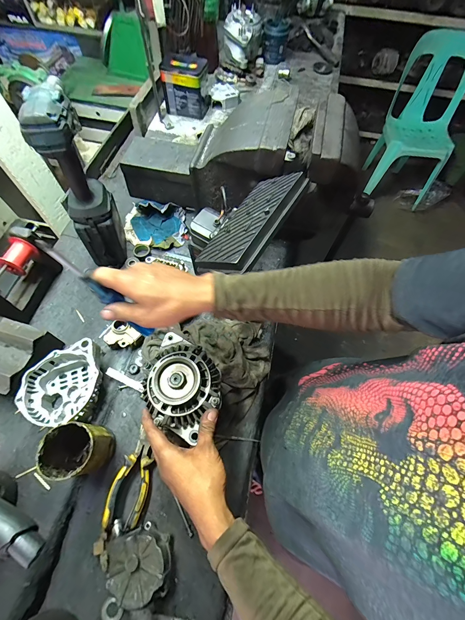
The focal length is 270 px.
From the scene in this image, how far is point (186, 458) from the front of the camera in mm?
353

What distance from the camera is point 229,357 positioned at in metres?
0.520

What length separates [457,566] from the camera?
151mm

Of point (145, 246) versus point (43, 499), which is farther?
point (145, 246)

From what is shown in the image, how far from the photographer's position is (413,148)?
5.615 feet

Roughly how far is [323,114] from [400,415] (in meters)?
0.519

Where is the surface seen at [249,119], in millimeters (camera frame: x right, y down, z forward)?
(33, -360, 506)

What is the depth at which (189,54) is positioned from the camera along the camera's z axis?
0.864 m

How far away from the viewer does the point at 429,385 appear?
22.0 centimetres

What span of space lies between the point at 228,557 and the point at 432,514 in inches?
8.71

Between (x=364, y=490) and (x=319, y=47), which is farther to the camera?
(x=319, y=47)

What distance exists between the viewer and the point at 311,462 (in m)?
0.308

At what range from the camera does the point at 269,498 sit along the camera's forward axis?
16.21 inches

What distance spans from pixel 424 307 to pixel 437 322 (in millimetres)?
18

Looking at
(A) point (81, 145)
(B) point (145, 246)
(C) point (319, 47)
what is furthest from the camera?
(C) point (319, 47)

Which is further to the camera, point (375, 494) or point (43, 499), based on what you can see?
point (43, 499)

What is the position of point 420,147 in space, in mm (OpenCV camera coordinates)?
(1199, -1033, 1706)

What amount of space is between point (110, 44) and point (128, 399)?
1.355 meters

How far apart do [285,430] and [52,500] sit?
16.12 inches

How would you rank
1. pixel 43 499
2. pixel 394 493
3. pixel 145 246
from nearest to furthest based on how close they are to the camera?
1. pixel 394 493
2. pixel 43 499
3. pixel 145 246

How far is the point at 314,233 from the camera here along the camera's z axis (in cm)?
66.6

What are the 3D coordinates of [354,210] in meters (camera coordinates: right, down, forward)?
(0.283, -0.229, 0.618)

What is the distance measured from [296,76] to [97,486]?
4.833 ft
